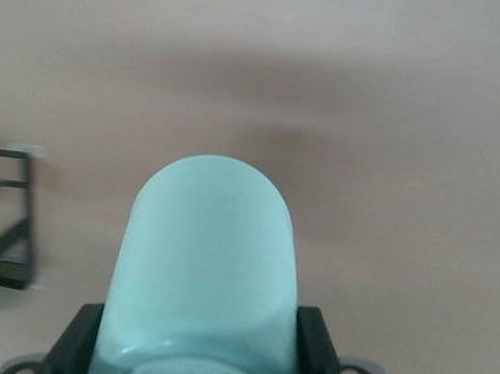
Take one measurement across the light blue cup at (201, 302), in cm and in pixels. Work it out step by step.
True size ≈ 5.7 cm
Edge pixels: (106, 302), (296, 302)
Size in the image = 296 - 106 = 190 px
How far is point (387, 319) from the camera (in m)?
0.422
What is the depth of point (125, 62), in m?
0.382
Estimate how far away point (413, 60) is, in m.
0.357
